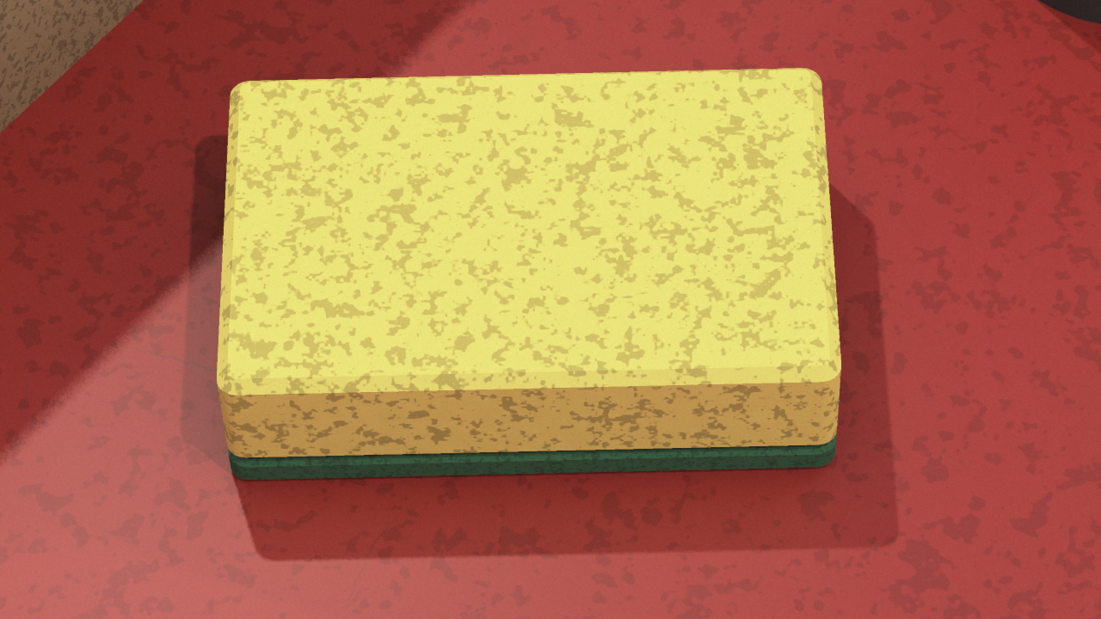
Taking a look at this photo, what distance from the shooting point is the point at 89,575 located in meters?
0.667

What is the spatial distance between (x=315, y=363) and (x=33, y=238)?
0.264 feet

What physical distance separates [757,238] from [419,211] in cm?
6.0

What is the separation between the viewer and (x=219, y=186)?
71.7 centimetres

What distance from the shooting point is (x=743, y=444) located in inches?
26.36

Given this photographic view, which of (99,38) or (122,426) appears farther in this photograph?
(99,38)

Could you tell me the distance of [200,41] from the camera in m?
0.738

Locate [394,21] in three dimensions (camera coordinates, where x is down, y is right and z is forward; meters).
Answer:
(-0.055, -0.030, 0.740)

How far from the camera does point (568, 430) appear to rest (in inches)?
26.19

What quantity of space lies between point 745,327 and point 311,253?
0.077 meters

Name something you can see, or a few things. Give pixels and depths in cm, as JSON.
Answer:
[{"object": "sponge", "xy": [528, 275], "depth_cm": 66.7}]

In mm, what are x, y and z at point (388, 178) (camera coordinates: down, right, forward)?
(-23, -29, 680)

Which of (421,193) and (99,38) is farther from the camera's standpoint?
(99,38)

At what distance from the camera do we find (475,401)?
658mm

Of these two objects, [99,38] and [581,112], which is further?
[99,38]

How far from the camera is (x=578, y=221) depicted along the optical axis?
0.673 metres

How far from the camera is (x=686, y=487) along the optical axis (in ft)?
2.214
